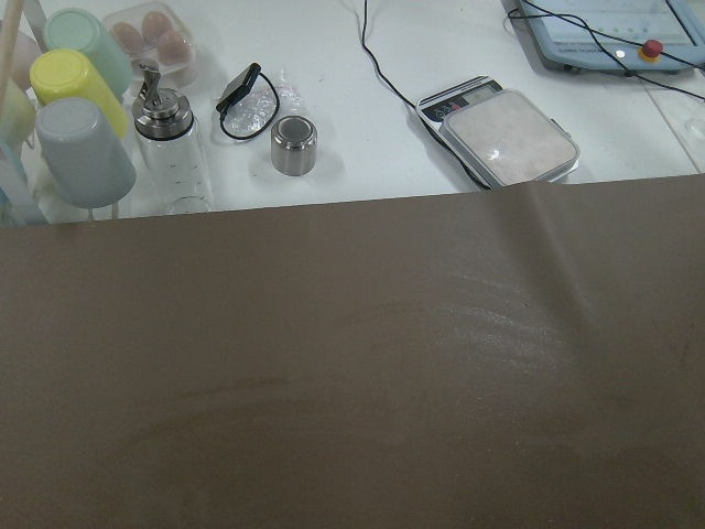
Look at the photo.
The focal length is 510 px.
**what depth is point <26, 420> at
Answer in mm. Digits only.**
378

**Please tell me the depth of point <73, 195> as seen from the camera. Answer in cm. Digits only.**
48.3

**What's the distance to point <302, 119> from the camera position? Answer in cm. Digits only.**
62.9

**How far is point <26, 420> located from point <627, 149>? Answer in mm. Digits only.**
797

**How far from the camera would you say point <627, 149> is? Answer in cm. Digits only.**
75.0

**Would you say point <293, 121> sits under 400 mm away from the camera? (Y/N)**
N

